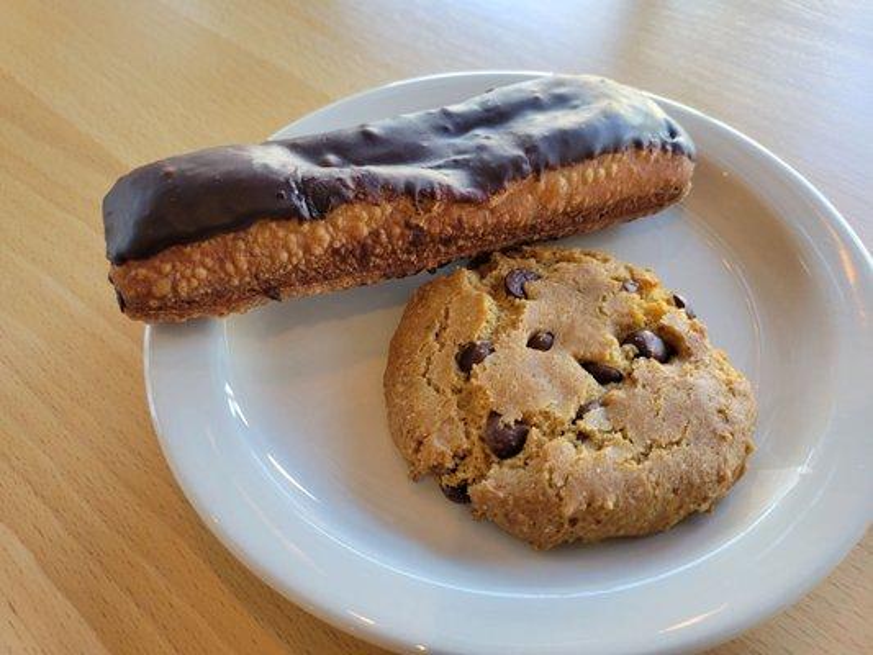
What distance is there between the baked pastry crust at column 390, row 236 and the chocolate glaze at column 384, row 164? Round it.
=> 2 centimetres
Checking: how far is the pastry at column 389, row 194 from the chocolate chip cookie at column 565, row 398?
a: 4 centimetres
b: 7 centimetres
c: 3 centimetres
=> b
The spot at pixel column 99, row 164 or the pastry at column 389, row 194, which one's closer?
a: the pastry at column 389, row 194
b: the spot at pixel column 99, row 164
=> a
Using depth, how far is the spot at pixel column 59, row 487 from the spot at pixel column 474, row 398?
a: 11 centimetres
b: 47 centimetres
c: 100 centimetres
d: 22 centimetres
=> a
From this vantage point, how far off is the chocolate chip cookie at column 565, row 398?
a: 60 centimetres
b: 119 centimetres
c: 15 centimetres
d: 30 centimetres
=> d
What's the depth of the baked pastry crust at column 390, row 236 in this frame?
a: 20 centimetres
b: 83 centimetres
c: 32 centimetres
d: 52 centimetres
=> c
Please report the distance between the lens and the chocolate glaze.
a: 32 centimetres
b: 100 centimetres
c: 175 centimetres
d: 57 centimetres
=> a
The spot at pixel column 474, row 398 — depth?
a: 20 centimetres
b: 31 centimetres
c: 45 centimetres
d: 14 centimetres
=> b
